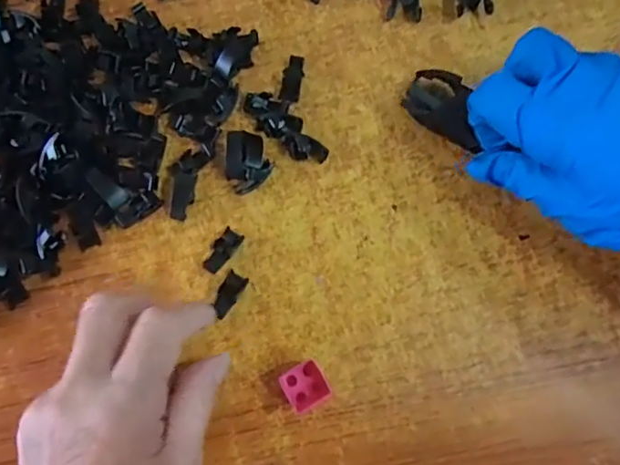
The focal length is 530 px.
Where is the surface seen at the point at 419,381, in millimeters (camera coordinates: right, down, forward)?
(57, 78, 282)

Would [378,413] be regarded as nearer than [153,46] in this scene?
Yes

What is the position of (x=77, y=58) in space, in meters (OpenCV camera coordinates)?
(-0.134, -0.101, 0.301)

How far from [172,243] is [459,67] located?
196 mm

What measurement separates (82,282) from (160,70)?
130 mm

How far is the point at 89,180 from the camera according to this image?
28.6 centimetres

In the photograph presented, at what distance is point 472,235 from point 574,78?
0.310 feet

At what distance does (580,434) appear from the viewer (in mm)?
279

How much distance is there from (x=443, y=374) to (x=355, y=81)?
6.77 inches

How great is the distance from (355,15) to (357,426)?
23.7 cm

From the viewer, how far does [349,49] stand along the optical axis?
1.051ft

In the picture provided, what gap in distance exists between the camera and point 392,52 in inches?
12.64

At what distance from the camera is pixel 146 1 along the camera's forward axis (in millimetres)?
325

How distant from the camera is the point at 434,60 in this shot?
318 millimetres

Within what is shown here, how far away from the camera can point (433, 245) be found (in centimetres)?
29.7

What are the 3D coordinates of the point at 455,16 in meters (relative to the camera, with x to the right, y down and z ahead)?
(0.087, -0.129, 0.325)

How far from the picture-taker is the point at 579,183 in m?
0.24

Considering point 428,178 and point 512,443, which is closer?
point 512,443

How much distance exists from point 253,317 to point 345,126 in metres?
0.12

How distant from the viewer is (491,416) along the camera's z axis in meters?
0.28

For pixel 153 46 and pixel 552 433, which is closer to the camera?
pixel 552 433
